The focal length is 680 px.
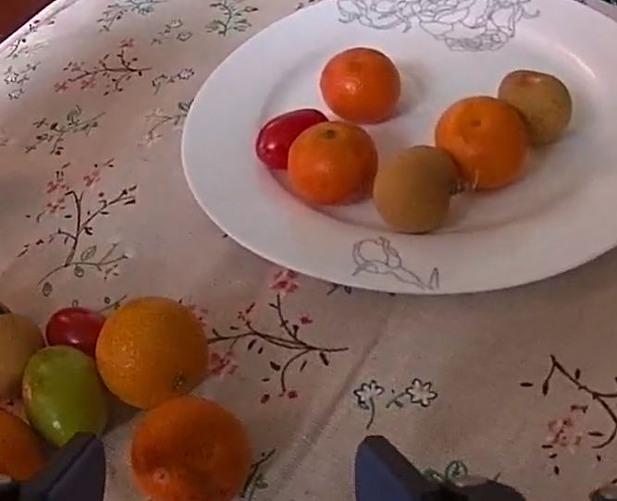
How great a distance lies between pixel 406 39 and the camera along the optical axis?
1.037 ft

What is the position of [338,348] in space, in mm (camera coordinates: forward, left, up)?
(208, -9, -29)

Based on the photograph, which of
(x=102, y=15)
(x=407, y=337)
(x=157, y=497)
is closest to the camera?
(x=157, y=497)

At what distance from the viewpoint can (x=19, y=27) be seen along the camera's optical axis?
0.43 meters

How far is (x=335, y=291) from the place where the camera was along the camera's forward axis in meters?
0.23

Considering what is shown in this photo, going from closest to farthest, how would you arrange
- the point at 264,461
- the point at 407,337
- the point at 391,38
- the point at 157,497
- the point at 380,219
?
the point at 157,497 → the point at 264,461 → the point at 407,337 → the point at 380,219 → the point at 391,38

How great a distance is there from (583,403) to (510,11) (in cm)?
20.2

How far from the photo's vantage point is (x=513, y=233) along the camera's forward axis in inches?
8.46

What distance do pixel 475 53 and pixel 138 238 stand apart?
17.1cm

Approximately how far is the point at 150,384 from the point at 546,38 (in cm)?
22.9

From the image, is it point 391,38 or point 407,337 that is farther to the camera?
point 391,38

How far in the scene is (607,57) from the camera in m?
0.27

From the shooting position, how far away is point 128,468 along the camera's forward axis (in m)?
0.19

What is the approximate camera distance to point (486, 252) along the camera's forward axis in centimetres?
20.9

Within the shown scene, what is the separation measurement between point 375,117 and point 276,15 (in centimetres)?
12.8

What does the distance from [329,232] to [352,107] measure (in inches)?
2.48

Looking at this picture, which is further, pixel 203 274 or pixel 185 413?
pixel 203 274

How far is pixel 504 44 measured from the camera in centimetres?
29.9

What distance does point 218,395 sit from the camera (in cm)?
20.3

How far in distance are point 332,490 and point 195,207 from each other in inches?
5.20

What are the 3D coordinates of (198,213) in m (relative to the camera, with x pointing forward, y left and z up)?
(0.263, 0.042, 0.014)

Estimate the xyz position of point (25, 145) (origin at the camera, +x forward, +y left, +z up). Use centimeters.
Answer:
(33.0, 14.4, 5.5)

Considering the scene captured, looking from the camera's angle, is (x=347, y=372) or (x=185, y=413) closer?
(x=185, y=413)
